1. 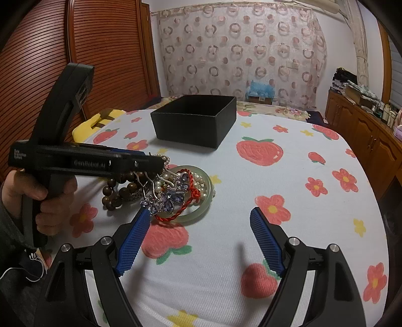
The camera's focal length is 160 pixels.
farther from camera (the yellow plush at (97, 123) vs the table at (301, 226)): The yellow plush.
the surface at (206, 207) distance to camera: 16.1cm.
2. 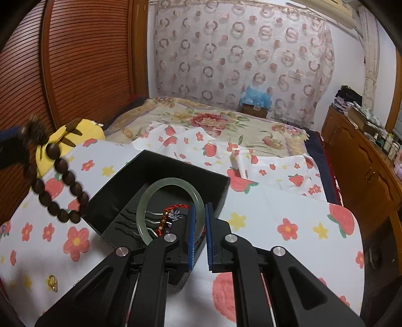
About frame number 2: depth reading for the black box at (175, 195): 22.2cm.
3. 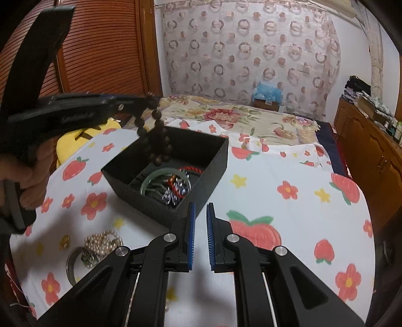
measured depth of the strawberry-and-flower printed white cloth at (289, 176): 22.2cm.
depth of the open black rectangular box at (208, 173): 17.1cm.
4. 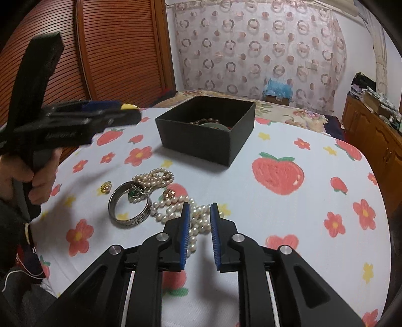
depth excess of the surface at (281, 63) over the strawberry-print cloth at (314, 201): 123.4cm.
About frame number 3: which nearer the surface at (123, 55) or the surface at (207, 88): The surface at (123, 55).
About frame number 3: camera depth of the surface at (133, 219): 18.5cm.
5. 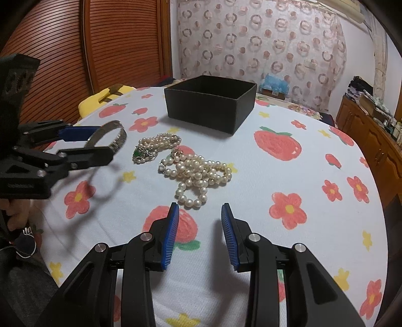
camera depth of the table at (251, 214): 13.5cm.
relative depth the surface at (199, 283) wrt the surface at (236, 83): -18.4cm.
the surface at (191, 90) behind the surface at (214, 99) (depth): 9.2cm.
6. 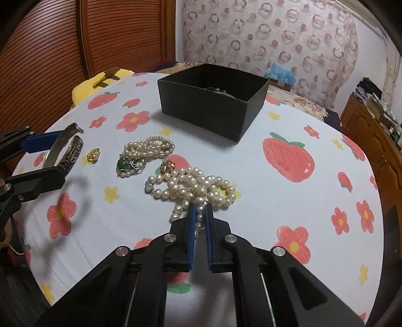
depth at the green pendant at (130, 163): 15.6cm.
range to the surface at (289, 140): 19.7cm.
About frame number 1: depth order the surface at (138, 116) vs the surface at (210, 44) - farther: The surface at (210, 44).
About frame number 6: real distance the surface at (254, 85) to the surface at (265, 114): 5.5cm.
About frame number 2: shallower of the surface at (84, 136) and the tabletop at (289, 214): The tabletop at (289, 214).
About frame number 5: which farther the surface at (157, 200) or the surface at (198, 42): The surface at (198, 42).
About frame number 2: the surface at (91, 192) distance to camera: 21.8cm.
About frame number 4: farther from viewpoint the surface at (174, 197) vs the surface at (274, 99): The surface at (274, 99).
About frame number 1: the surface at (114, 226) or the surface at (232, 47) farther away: The surface at (232, 47).
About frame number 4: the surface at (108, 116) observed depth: 11.8cm.
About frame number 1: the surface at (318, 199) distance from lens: 15.2cm.
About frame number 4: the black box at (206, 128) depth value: 19.2cm.
